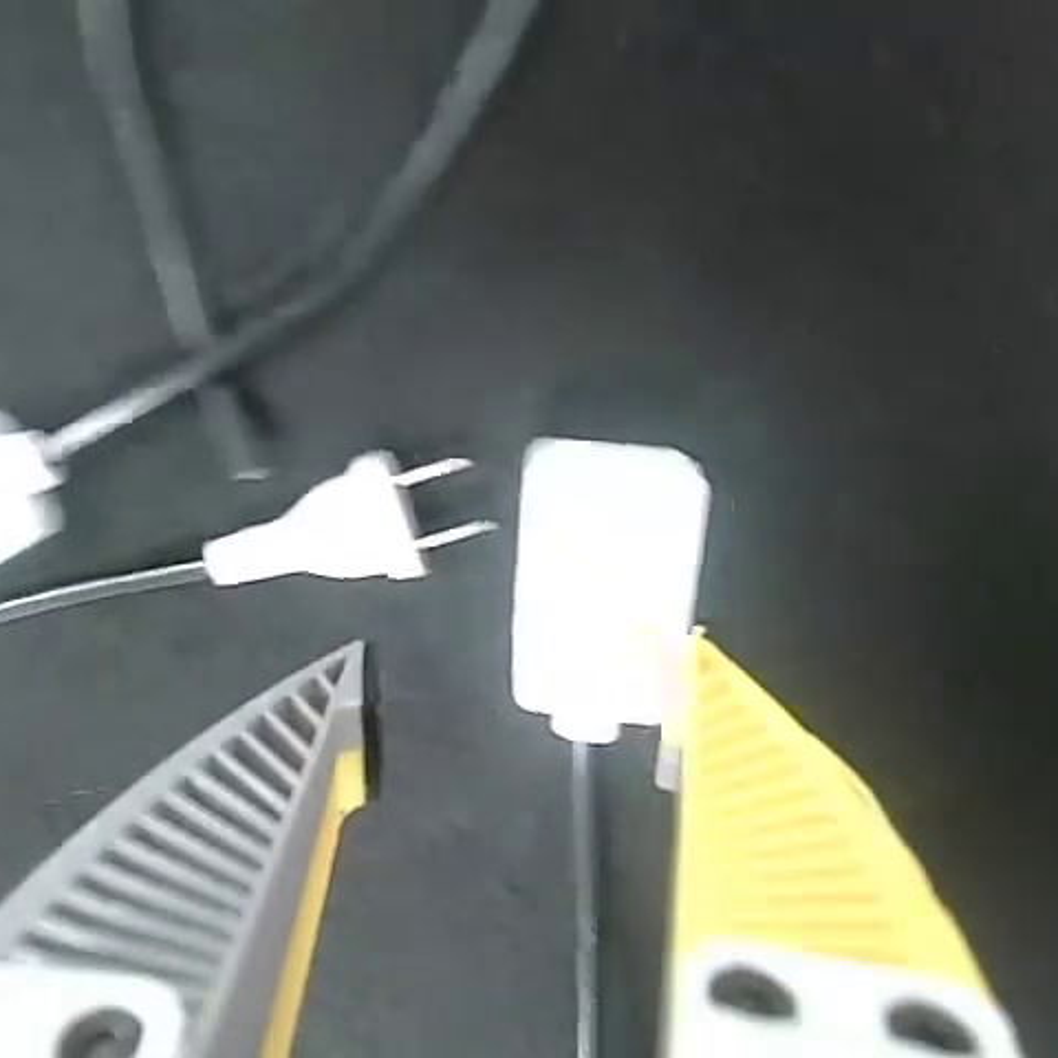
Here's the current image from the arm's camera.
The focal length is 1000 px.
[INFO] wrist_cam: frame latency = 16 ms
Question: The white rectangular outlet socket at <609, 578> — how long is it?
Answer: Around 2.3 in long.

Question: How wide is the white rectangular outlet socket at <609, 578> from the gripper's point of view?
Answer: roughly 1.2 in

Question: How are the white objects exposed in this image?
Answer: Overexposed, with washed-out detail.

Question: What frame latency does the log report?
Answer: The log reports a frame latency of 16 ms.

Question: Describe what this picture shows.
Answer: A gripper with one grey and one yellow finger reaches over a dark surface holding a white two-prong plug, a white rounded block on a cord, and some other cables.

Question: Depth to the small white two-prong plug at <344, 532>, please.
Answer: Approximately 7.3 in.

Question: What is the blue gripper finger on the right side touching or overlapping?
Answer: The finger is yellow, not blue; it overlaps a white block.

